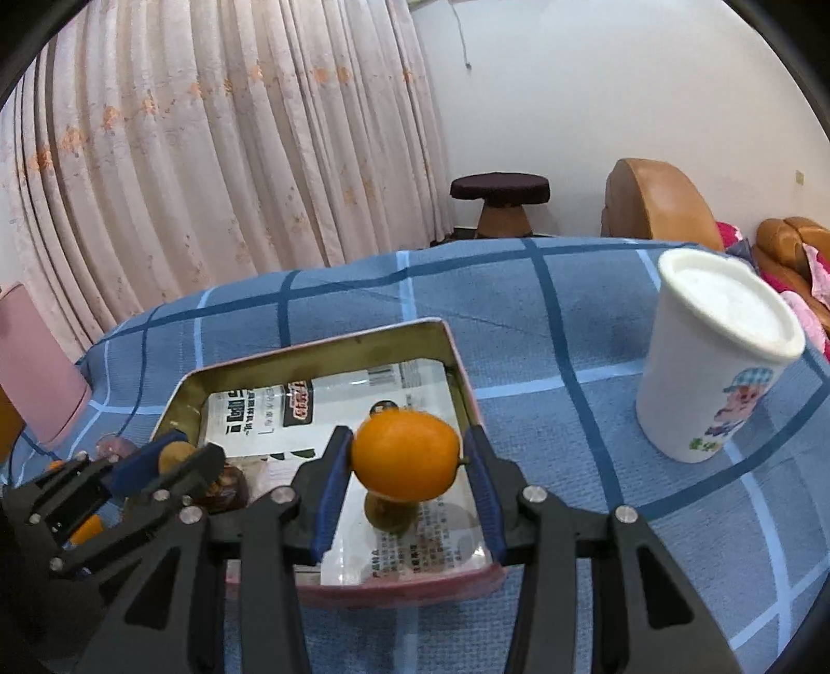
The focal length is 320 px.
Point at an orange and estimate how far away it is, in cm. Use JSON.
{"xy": [406, 463], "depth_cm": 9.7}
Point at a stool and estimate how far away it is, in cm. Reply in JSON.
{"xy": [498, 202], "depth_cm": 166.7}
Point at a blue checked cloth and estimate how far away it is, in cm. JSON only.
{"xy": [545, 322], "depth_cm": 20.9}
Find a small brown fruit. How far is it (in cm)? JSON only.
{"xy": [389, 514], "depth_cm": 14.1}
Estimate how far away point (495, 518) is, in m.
0.07
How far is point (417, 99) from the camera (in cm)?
161.0
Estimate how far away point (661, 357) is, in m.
0.13
